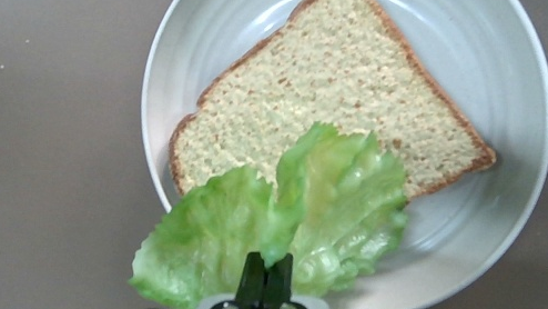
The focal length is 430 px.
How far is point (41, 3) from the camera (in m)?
0.27
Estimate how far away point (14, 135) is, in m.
0.28
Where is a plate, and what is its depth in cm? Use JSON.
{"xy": [466, 26], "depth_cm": 19.9}
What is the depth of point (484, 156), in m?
0.19
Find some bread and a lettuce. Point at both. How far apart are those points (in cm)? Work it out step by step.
Bread: at (340, 66), depth ≈ 20.5 cm
Lettuce: at (333, 212), depth ≈ 15.4 cm
Offset across the image ≈ 6.0 cm
Depth offset = 20.5 − 15.4 = 5.1 cm
Distance = √(offset across the image² + depth offset²) = √(6.0² + 5.1²) = 7.9 cm
